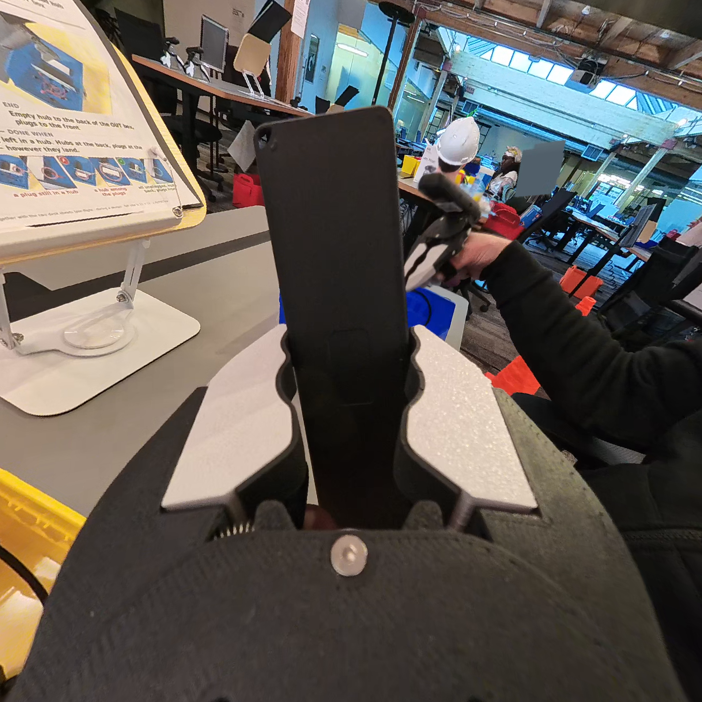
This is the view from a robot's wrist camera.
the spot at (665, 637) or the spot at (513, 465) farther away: spot at (665, 637)
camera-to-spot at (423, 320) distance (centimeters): 61
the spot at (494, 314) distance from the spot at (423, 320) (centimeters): 242
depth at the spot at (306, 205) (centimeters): 10
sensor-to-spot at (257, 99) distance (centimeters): 215
